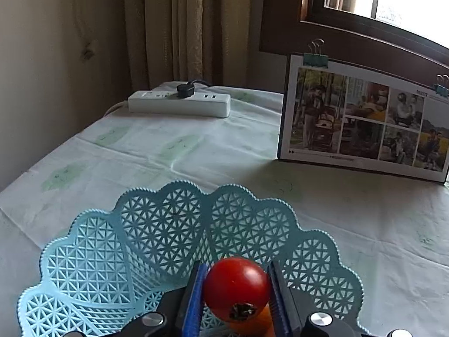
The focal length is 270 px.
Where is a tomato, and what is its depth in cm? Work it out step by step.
Location: (236, 291)
Opposite edges: (213, 266), (259, 312)
Apparent size = √((259 − 213)² + (312 − 266)²) = 65 px
True size ≈ 2.6 cm
Depth = focal length × true size ÷ apparent size = 270 × 2.6 ÷ 65 = 10.8 cm
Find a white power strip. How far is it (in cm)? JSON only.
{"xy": [211, 104], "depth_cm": 43.0}
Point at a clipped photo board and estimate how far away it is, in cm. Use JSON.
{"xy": [347, 116], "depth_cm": 31.9}
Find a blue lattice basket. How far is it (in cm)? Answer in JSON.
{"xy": [110, 271], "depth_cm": 18.6}
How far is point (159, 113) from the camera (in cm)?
44.2
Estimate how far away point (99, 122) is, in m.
0.42
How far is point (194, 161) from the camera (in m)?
0.33
